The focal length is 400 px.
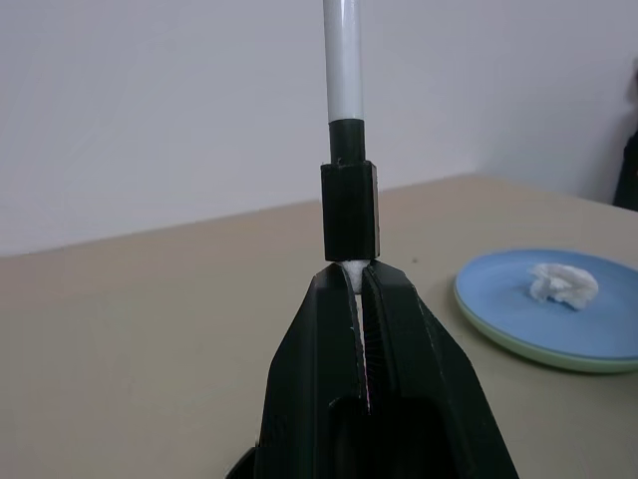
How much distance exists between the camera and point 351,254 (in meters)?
0.095

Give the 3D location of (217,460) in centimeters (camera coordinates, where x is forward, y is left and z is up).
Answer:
(25.9, 6.4, -14.7)

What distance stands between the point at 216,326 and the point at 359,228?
344mm

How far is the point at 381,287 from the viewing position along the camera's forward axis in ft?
0.257

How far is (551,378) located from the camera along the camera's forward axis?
12.16 inches

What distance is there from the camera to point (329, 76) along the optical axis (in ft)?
0.304

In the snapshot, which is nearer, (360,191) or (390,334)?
(390,334)

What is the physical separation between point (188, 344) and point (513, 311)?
0.320 m

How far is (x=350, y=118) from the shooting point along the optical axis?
9.1cm

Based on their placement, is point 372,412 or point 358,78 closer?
point 372,412

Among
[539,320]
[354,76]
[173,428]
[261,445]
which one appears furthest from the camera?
[539,320]

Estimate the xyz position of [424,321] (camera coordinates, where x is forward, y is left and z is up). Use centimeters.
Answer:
(6.9, -1.9, -1.4)

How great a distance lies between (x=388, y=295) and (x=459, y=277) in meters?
0.373

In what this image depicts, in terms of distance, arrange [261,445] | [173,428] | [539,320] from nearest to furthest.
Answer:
[261,445]
[173,428]
[539,320]

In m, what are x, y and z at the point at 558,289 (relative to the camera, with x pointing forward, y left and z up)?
(0.381, -0.240, -0.049)

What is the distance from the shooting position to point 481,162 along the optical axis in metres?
0.939

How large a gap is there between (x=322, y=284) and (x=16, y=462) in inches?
12.15

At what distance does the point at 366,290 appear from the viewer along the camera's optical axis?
8.6cm

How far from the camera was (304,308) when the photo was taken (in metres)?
0.079

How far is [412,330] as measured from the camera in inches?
2.65

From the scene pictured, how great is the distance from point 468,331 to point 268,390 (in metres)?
0.353

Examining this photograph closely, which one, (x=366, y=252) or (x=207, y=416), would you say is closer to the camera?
(x=366, y=252)

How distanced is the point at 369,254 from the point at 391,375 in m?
0.038
